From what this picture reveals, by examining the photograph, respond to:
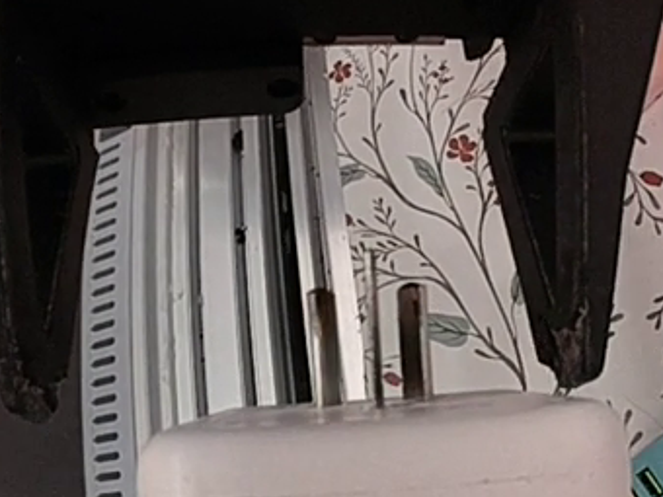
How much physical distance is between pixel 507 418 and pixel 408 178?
27.7cm

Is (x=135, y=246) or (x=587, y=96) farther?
(x=135, y=246)

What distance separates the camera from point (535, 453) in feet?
0.210

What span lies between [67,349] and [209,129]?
300 millimetres

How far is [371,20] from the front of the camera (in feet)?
0.462

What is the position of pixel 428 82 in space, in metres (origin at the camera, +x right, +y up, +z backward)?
(0.051, 0.091, -0.354)

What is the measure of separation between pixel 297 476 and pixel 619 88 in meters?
0.078

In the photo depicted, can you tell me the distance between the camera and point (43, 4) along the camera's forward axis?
0.116m

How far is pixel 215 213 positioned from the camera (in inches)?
14.73

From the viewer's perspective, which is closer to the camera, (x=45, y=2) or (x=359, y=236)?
(x=45, y=2)

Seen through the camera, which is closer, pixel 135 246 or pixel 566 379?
pixel 566 379

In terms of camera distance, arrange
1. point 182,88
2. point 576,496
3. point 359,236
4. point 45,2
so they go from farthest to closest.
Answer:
point 359,236, point 182,88, point 45,2, point 576,496

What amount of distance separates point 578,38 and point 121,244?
13.31 inches

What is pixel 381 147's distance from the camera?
1.149ft

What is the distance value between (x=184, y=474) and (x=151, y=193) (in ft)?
1.150

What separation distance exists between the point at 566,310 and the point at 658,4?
2.18 inches

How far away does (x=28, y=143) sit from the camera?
12.7 cm

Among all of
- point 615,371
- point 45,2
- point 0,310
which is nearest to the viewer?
point 0,310

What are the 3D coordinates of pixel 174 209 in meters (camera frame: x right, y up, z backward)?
(-0.093, 0.024, -0.387)

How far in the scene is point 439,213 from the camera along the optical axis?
324mm

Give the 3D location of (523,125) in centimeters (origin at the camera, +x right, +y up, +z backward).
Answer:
(4.1, 2.7, -13.8)

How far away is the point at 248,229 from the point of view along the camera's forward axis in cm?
36.2

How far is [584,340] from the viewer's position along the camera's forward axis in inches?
3.96
